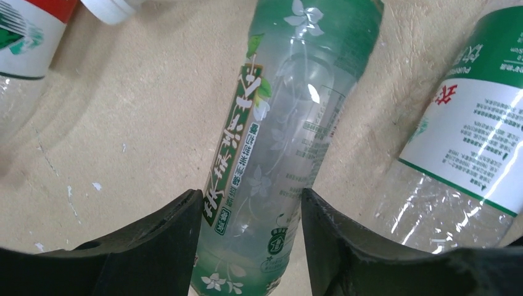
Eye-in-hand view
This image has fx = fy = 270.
Q: lateral offset of the green flowered label @ (284, 141) from the end effector's fingertips. (in centimeters)
right by 1.6cm
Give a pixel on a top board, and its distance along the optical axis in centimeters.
No top board in view, so I can't say.
